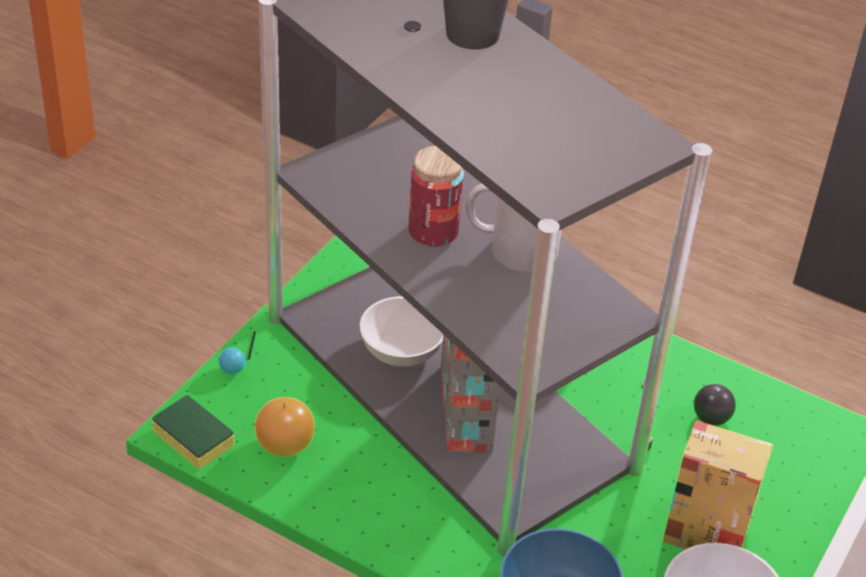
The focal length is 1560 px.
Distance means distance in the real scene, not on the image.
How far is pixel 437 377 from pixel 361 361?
10.7 cm

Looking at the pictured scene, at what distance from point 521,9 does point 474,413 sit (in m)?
1.539

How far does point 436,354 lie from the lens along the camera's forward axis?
2.163 m

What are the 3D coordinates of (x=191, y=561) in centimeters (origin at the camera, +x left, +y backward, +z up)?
(42.2, -273.3, -47.7)

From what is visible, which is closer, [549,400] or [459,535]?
[459,535]

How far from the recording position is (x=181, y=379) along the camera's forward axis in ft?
10.016

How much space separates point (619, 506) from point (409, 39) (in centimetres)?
65.4

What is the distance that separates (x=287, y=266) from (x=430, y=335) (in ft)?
3.887

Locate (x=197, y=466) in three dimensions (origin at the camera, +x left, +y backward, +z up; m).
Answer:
(0.303, -2.006, -0.229)

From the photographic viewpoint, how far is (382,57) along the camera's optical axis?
1.786m

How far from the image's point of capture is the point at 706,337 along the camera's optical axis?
3213 mm

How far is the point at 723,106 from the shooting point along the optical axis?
150.12 inches

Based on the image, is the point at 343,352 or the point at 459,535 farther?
the point at 343,352

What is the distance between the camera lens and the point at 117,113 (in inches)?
144.55

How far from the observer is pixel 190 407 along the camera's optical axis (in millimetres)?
2049

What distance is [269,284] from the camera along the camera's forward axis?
216.4 centimetres

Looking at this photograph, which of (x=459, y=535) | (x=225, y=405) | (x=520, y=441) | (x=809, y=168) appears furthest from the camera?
(x=809, y=168)
